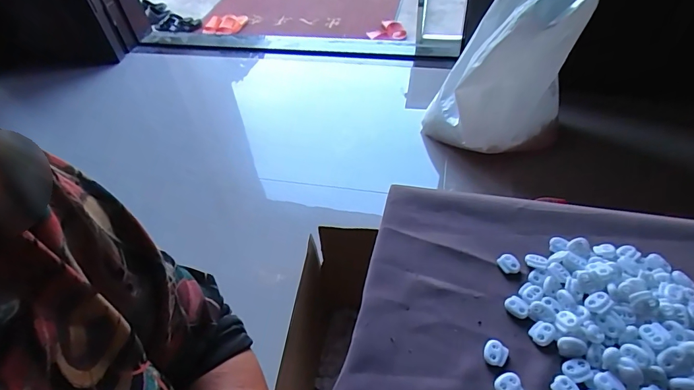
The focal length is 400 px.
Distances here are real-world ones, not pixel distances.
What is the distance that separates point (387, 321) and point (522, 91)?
0.875 m

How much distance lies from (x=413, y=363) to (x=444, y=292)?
80 millimetres

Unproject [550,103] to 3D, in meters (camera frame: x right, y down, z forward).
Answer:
(0.576, -0.259, 1.135)

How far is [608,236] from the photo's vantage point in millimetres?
428

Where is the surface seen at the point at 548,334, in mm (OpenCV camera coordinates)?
(180, 125, 358)

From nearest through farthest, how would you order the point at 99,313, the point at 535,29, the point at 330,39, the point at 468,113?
1. the point at 99,313
2. the point at 535,29
3. the point at 468,113
4. the point at 330,39

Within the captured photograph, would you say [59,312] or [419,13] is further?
[419,13]

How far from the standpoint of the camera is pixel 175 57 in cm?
220.0

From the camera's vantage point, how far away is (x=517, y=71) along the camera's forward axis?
38.32 inches

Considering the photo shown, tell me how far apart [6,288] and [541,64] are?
105.0cm

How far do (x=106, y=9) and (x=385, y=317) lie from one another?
2.258 metres

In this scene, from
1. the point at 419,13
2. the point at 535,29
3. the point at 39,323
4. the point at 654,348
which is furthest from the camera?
the point at 419,13

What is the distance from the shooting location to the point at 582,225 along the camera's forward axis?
0.434 meters

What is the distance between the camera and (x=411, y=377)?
1.153 ft

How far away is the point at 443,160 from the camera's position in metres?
1.474

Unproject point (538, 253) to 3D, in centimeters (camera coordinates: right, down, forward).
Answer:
(19.8, 6.1, 41.4)

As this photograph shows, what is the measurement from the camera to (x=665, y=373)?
0.320 metres

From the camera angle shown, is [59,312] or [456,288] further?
[456,288]

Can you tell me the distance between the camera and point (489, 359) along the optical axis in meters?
0.351

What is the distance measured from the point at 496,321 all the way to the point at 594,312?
0.277ft

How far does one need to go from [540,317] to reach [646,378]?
0.279 feet

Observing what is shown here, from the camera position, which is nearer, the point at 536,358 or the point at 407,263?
the point at 536,358

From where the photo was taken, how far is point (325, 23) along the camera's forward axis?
2.662m
